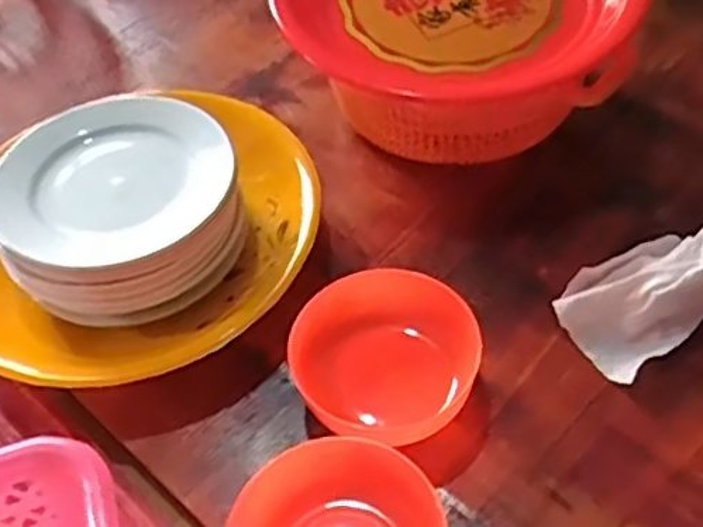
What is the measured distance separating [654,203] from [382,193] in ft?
0.612

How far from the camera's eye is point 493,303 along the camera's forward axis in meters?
0.511

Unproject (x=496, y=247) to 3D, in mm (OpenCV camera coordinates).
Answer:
(94, -11, 533)

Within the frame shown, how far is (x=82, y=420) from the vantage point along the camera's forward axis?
491mm

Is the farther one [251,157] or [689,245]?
[251,157]

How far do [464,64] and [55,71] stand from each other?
41.5 cm

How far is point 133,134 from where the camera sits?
0.521 m

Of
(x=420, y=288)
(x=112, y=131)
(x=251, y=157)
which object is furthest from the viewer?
(x=251, y=157)

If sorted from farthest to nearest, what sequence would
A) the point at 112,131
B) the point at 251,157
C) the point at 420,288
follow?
1. the point at 251,157
2. the point at 112,131
3. the point at 420,288

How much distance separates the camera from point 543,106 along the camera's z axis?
53.5 centimetres

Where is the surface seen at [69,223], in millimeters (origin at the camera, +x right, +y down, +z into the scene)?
(-165, -24, 489)

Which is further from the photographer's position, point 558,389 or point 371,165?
point 371,165

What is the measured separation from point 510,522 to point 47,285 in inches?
11.65

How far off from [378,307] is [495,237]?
0.359 feet

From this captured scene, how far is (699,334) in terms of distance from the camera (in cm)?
47.5

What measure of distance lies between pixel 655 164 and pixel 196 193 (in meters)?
0.311

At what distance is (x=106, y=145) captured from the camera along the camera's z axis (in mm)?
515

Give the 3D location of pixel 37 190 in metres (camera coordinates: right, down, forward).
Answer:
(-0.186, -0.043, 0.495)

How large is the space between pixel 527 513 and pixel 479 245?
0.178 metres

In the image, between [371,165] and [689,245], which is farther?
[371,165]

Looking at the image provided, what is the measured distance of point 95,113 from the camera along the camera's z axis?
52.1cm

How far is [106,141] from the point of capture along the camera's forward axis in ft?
1.692

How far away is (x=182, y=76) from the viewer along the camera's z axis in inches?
28.38
